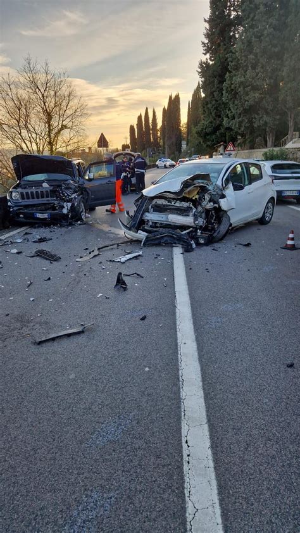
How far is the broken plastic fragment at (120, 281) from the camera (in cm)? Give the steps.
Opposite edges: (121, 272), (121, 289)
Real span ≈ 24.3 cm
Apparent span = 289 − 272 = 17 px
Focal length ≈ 380 px
Depth = focal length × real span / apparent span = 380 × 24.3 / 17 = 543.2 cm
